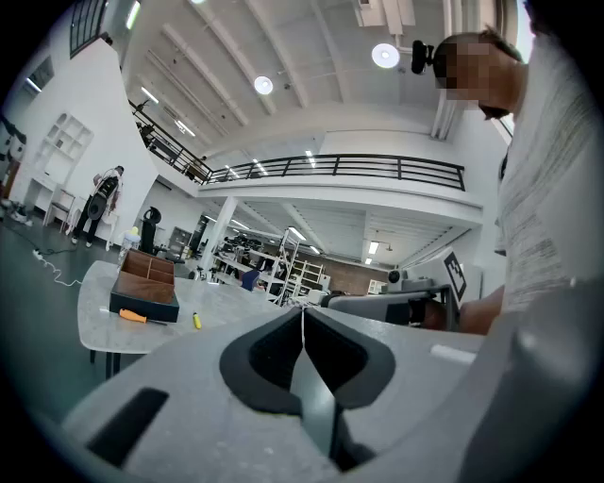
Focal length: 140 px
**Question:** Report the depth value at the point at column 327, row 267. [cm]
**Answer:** 639.3 cm.

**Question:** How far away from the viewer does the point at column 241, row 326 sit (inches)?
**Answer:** 2.6 in.

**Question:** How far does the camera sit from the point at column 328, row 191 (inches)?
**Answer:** 99.5 in.

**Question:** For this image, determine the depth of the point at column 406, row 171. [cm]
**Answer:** 234.1 cm.

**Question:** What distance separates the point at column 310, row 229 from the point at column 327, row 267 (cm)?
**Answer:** 234.5 cm.

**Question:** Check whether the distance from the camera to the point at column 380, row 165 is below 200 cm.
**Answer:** No.

